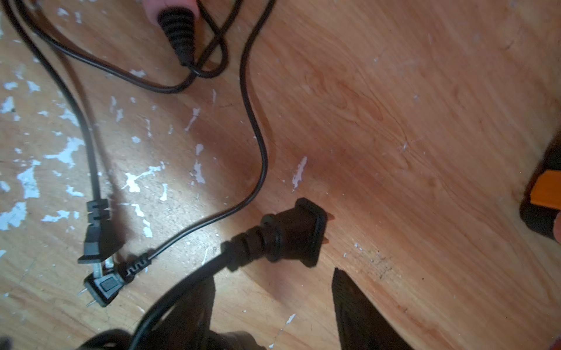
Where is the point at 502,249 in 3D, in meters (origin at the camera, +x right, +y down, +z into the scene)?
(0.250, 0.081, 0.215)

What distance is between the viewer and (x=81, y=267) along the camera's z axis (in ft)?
0.569

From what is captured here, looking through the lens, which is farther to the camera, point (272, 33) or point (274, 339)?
point (274, 339)

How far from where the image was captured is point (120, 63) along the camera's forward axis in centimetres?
15.6

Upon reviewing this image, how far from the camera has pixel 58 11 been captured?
5.82 inches

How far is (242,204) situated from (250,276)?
2.70 inches

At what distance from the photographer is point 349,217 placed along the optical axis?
19.2cm

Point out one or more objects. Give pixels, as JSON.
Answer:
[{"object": "large black plug", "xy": [291, 234]}, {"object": "thick cord", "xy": [181, 286]}]

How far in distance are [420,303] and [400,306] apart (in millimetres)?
24

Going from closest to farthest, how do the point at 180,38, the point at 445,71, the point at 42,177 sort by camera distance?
the point at 180,38
the point at 42,177
the point at 445,71

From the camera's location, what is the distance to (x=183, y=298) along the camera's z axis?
0.074 metres

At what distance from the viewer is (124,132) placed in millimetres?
163

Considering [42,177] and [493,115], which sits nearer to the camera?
[42,177]

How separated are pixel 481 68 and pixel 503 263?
19.8cm

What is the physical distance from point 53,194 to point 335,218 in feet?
0.809

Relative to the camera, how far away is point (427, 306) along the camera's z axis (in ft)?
0.704

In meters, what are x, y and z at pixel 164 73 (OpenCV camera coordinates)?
(-0.089, -0.074, 0.160)

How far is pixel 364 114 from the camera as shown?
0.181 meters
